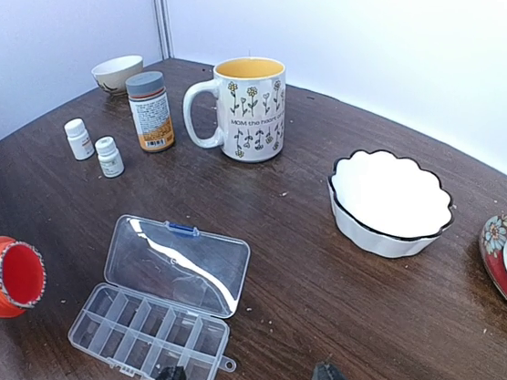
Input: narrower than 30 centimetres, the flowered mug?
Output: yep
